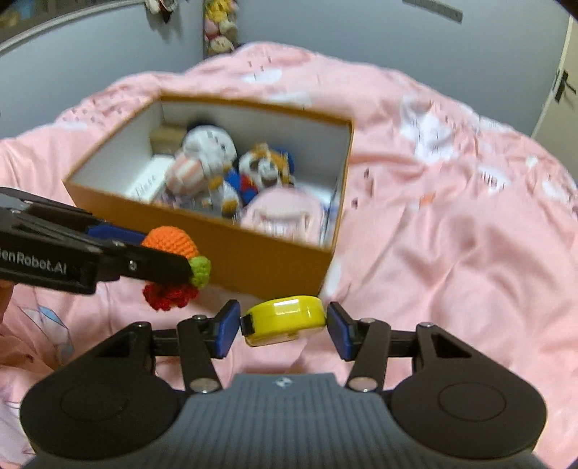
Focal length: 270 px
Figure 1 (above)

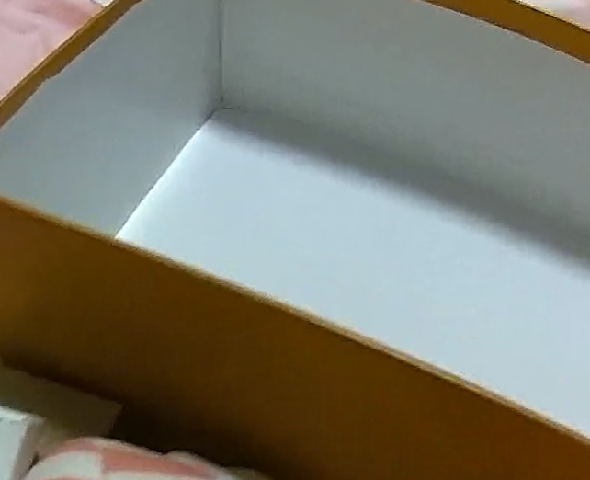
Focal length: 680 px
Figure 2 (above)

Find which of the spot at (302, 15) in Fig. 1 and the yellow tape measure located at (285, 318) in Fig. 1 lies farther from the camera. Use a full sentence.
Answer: In terms of distance to the camera, between the spot at (302, 15) in Fig. 1 and the yellow tape measure located at (285, 318) in Fig. 1 the larger belongs to the spot at (302, 15) in Fig. 1.
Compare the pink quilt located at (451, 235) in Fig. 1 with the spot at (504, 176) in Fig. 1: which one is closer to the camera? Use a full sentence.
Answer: From the camera's viewpoint, the closer of the pink quilt located at (451, 235) in Fig. 1 and the spot at (504, 176) in Fig. 1 is the pink quilt located at (451, 235) in Fig. 1.
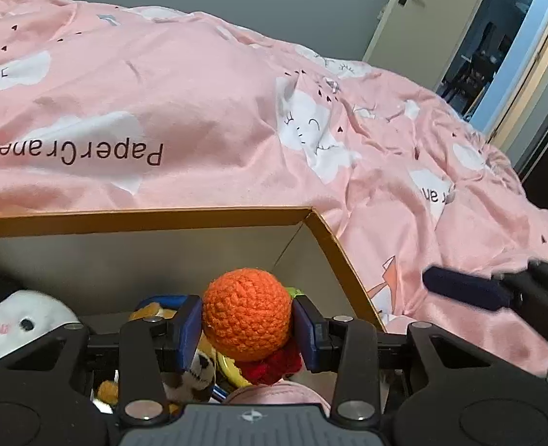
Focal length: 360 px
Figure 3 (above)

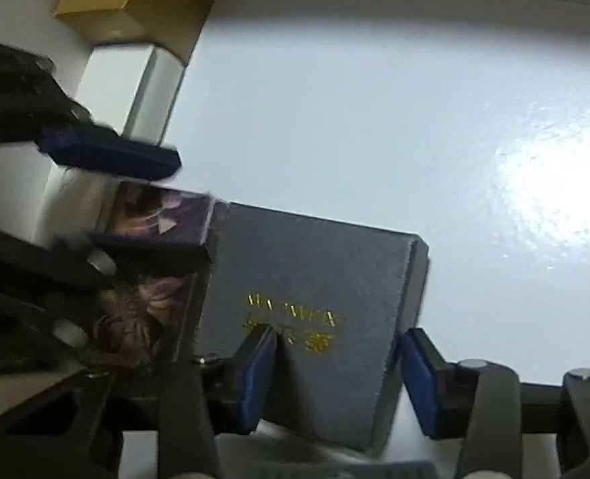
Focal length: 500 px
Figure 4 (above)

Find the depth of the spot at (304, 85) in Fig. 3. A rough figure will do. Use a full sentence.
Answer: Relative to the camera, the spot at (304, 85) in Fig. 3 sits at a depth of 57 cm.
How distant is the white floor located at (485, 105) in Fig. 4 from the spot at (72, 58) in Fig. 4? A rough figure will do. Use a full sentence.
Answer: The real-world distance between the spot at (72, 58) in Fig. 4 and the white floor located at (485, 105) in Fig. 4 is approximately 22 cm.
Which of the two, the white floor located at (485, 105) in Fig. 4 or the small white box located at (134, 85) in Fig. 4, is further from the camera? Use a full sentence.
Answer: Between the white floor located at (485, 105) in Fig. 4 and the small white box located at (134, 85) in Fig. 4, the object deeper in the scene is the small white box.
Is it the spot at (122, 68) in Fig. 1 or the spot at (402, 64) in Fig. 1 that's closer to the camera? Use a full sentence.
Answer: For the spot at (122, 68) in Fig. 1 versus the spot at (402, 64) in Fig. 1, closer to the camera is the spot at (122, 68) in Fig. 1.
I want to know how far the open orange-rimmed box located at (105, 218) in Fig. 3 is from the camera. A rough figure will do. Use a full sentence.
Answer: The distance between the lens and the open orange-rimmed box located at (105, 218) in Fig. 3 is 17 cm.
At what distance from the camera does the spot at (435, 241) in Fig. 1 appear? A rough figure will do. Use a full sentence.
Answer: The spot at (435, 241) in Fig. 1 appears at a camera distance of 23 cm.
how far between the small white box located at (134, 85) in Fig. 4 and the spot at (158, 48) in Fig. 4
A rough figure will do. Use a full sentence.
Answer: The distance separating the small white box located at (134, 85) in Fig. 4 and the spot at (158, 48) in Fig. 4 is roughly 2 cm.
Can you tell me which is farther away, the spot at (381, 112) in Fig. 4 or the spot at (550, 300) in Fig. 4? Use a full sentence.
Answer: When the spot at (381, 112) in Fig. 4 and the spot at (550, 300) in Fig. 4 are compared by camera distance, the farther is the spot at (381, 112) in Fig. 4.
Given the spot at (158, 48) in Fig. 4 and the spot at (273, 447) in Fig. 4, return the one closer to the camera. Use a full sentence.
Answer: Comparing how far the spot at (158, 48) in Fig. 4 and the spot at (273, 447) in Fig. 4 are from the camera, the nearer is the spot at (273, 447) in Fig. 4.
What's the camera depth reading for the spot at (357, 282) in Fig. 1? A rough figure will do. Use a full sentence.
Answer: The distance between the camera and the spot at (357, 282) in Fig. 1 comes out to 24 cm.
